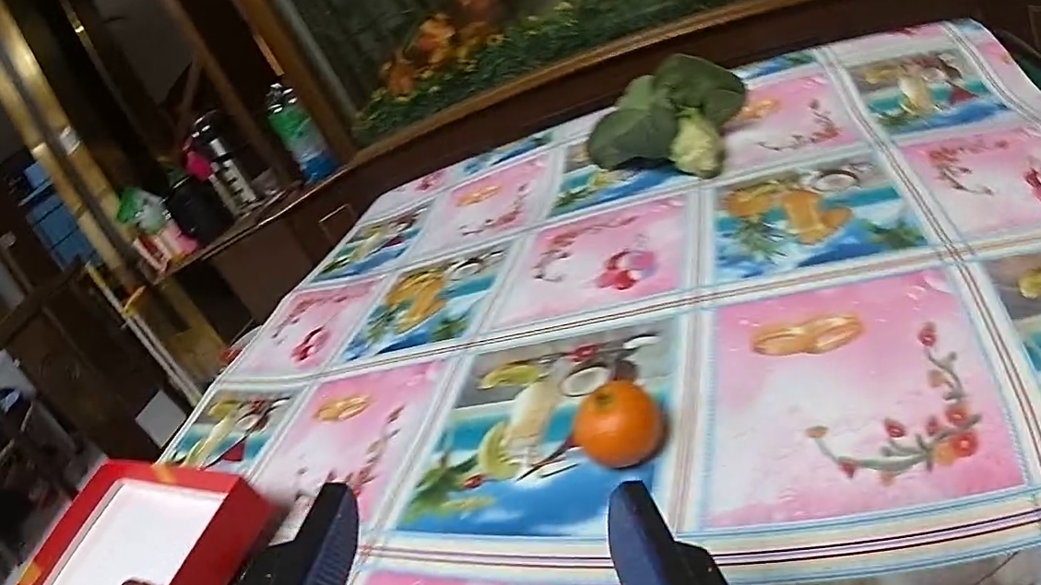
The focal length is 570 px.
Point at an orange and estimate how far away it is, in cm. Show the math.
Pixel: (616, 422)
Endpoints: (582, 449), (654, 401)
Apparent size = √((654 − 582)² + (449 − 401)²) = 87 px
True size ≈ 3.4 cm
Distance = focal length × true size ÷ apparent size = 570 × 3.4 ÷ 87 = 22.3 cm
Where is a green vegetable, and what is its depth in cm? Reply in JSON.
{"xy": [672, 114], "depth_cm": 38.3}
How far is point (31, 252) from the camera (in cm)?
280.7
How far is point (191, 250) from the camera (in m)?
1.797
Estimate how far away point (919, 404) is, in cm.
16.7
